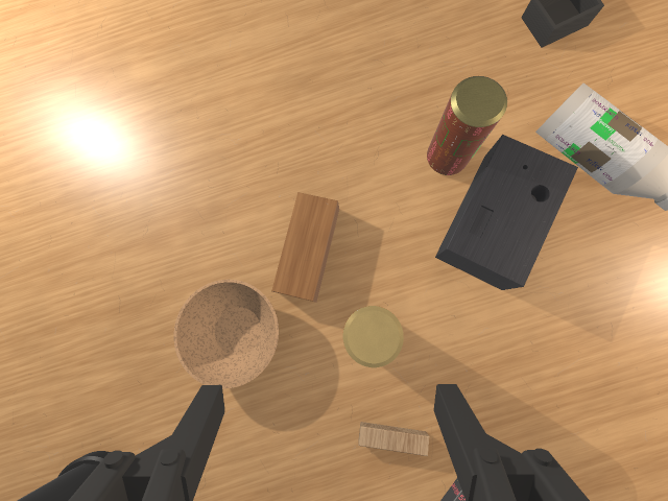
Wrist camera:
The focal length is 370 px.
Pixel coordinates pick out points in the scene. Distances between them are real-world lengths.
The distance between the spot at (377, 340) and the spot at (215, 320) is 9.1 in.
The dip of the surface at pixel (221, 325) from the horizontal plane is 2°.
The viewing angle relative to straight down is 10°.
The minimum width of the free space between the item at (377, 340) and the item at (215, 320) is 2.9 in.
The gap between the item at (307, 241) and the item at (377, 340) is 1.8 in.
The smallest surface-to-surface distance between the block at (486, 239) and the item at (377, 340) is 3.7 in.
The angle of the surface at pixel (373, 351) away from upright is 90°.
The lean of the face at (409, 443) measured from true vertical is 90°.
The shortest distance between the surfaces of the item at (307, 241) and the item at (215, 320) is 0.3 in.
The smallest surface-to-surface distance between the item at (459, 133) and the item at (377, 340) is 7.5 in.
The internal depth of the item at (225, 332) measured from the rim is 1.7 in.
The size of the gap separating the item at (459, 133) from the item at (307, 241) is 5.1 in.
